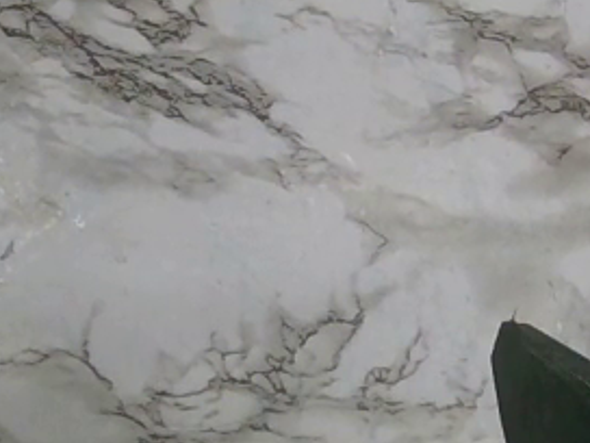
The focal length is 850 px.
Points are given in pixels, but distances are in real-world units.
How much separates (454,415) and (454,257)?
5.8 cm

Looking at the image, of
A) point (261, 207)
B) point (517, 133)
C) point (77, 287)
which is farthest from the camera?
point (517, 133)

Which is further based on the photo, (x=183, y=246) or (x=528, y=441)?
(x=183, y=246)

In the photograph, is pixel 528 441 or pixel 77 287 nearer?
pixel 528 441

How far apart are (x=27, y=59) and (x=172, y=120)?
5.0 cm

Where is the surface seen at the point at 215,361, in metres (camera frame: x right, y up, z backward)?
(-0.026, -0.046, -0.282)

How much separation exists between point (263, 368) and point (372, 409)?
0.043 m

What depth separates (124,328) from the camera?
0.894ft

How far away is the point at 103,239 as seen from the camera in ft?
0.893

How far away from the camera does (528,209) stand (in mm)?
325

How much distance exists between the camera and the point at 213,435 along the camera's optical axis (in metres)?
0.280

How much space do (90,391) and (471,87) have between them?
17.5 centimetres

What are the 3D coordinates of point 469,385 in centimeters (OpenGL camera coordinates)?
(6.4, -6.0, -31.2)

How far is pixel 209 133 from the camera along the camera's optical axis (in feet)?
0.938

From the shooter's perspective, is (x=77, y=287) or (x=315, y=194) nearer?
(x=77, y=287)

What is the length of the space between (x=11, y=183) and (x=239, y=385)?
99 mm

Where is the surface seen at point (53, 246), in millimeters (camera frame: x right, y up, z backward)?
(-76, -8, -267)

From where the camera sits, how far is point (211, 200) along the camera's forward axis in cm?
28.5

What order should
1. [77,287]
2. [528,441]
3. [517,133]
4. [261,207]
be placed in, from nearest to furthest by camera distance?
1. [528,441]
2. [77,287]
3. [261,207]
4. [517,133]

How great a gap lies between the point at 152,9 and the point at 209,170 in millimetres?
56

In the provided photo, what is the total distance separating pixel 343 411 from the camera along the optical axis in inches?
11.62

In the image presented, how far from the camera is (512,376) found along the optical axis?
0.140 m

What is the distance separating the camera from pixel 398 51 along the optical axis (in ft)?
1.021
